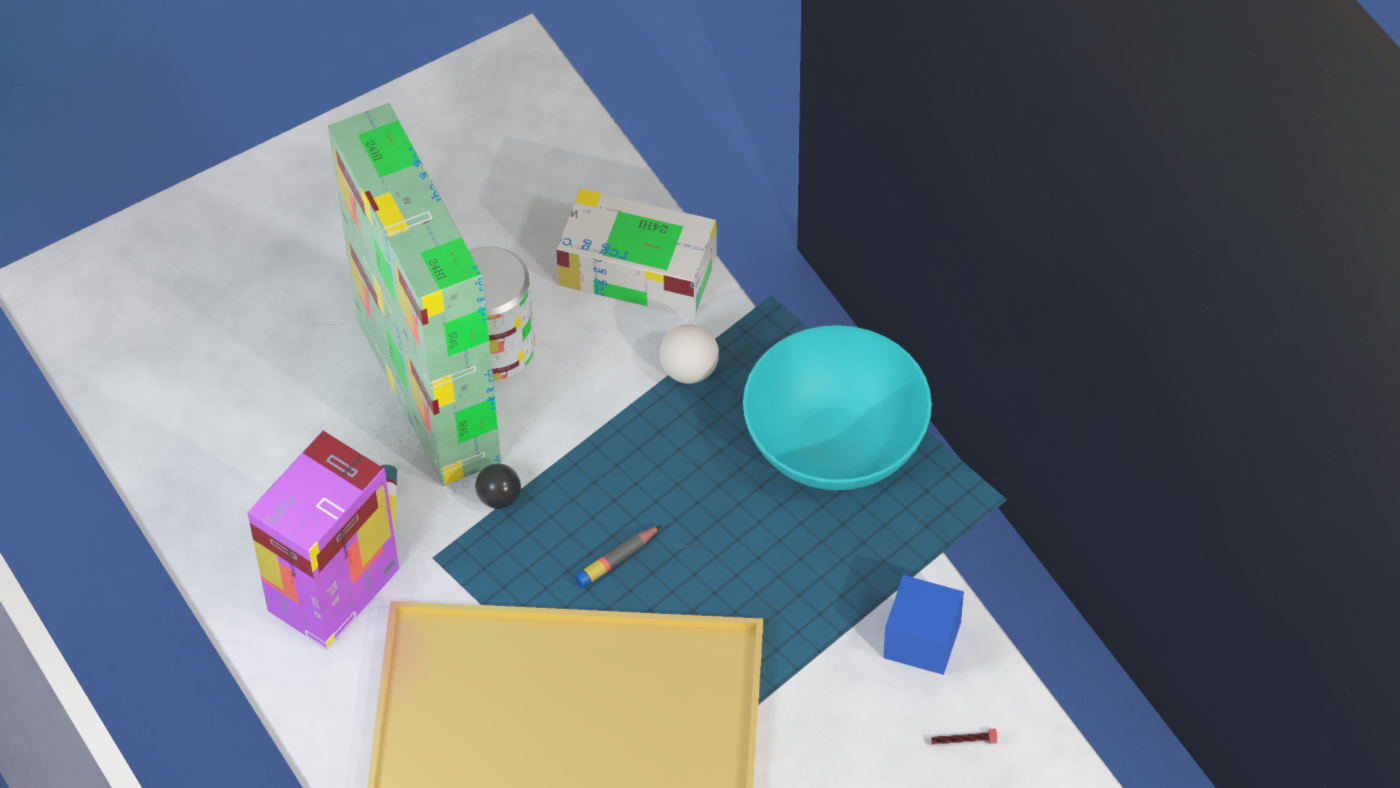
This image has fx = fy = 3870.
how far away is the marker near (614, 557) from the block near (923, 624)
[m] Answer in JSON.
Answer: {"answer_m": 0.28}
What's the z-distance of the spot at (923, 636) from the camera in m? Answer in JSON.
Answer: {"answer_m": 3.23}
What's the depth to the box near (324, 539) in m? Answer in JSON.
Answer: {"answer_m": 3.17}
